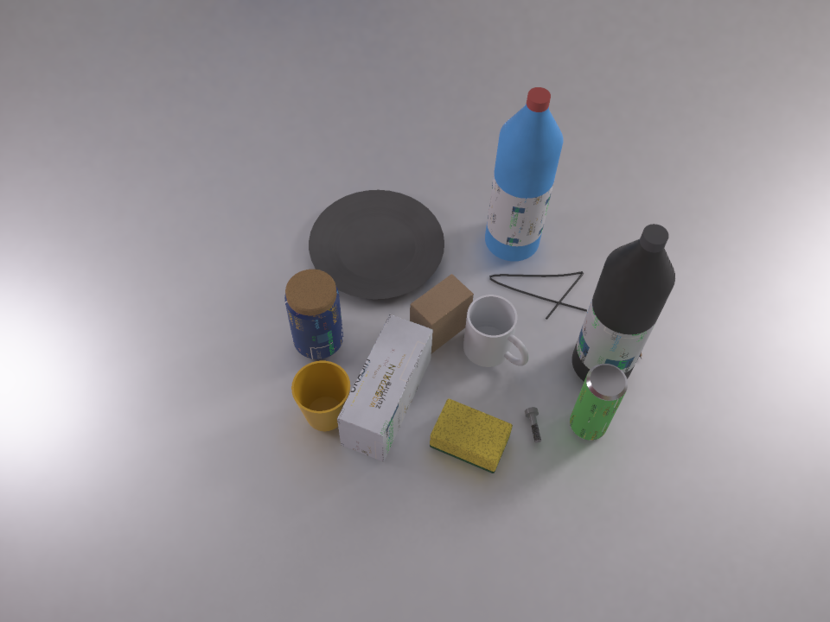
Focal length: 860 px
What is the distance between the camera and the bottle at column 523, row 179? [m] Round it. ~1.2 m
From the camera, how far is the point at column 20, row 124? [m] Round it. ~1.5 m
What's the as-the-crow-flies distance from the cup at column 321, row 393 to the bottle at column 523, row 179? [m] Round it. ~0.4 m
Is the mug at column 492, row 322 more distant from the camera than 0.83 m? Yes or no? yes
